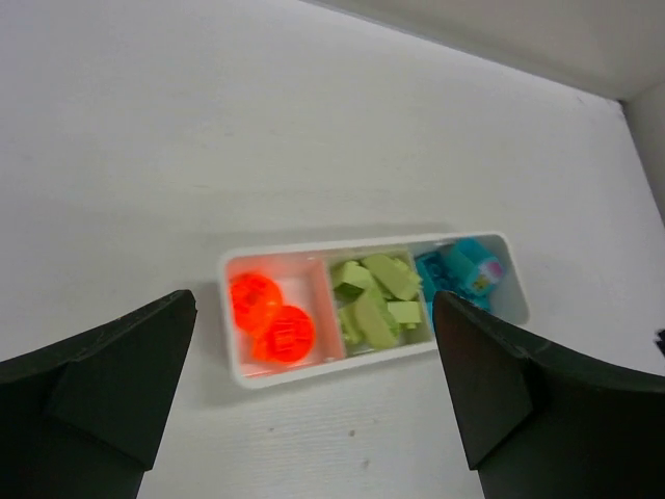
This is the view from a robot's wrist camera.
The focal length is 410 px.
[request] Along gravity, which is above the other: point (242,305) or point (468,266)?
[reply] point (468,266)
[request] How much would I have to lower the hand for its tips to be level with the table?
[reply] 20.5 cm
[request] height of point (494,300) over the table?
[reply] 2.8 cm
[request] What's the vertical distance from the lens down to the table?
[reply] 34.2 cm
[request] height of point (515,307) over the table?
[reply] 4.9 cm
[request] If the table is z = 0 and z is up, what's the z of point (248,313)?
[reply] 2.8 cm
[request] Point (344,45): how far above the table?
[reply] 0.0 cm
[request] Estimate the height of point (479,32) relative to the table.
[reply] 2.2 cm
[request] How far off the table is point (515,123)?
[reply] 0.0 cm
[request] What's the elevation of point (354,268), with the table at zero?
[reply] 3.8 cm
